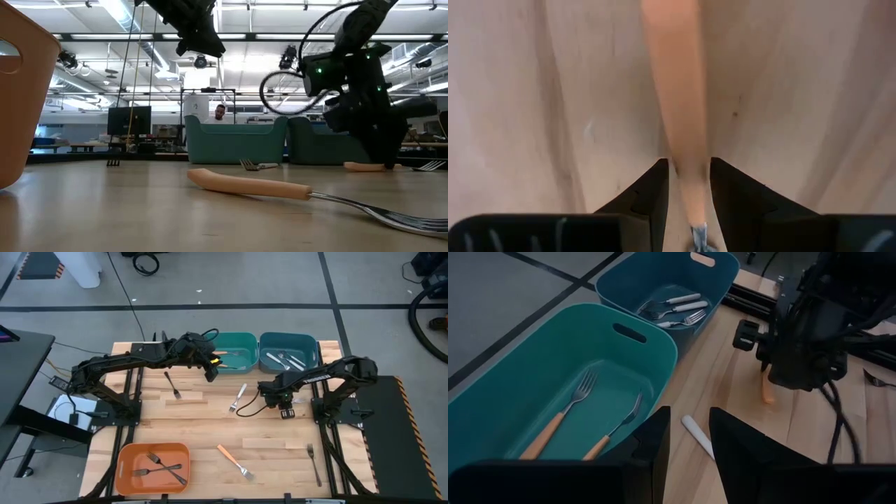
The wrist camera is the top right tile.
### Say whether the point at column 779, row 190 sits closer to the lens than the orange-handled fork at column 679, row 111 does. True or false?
false

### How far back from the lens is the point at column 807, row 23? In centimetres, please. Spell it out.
eight centimetres

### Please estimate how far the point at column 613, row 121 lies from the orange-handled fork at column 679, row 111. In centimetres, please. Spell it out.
three centimetres

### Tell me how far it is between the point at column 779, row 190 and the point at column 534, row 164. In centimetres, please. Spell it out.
thirteen centimetres

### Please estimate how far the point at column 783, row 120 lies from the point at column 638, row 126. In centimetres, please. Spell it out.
seven centimetres

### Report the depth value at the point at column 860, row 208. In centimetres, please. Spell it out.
thirteen centimetres

